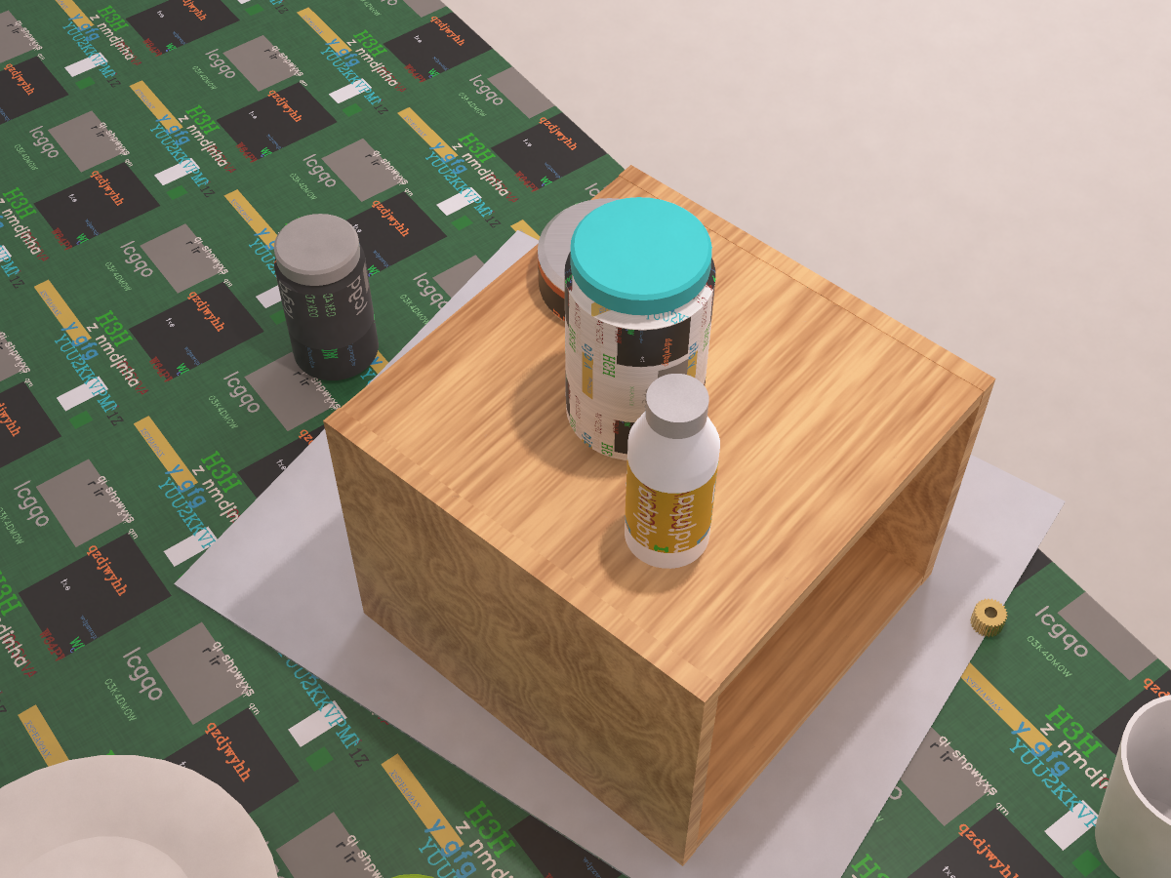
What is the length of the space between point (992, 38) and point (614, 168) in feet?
4.553

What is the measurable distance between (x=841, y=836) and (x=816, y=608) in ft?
0.507

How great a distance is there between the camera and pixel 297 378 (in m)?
1.190

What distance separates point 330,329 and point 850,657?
42.9 centimetres

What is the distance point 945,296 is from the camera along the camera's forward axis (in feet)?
7.137

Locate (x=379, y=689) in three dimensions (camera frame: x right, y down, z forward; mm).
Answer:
(-134, 162, 1031)

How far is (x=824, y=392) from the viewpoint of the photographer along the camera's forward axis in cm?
91.1

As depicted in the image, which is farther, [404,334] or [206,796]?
[404,334]

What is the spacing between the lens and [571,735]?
0.947 meters

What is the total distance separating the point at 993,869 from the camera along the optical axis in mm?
962

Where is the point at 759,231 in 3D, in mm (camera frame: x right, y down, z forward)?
(246, -293, 2248)

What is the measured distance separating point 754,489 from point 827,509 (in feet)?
0.133

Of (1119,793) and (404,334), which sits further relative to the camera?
(404,334)

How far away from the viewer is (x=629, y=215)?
0.805 meters

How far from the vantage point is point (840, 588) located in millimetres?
1063

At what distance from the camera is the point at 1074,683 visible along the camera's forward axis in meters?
1.038

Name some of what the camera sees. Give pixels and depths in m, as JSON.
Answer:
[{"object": "gear", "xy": [989, 618], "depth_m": 1.048}, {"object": "jar", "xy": [632, 313], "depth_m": 0.781}]
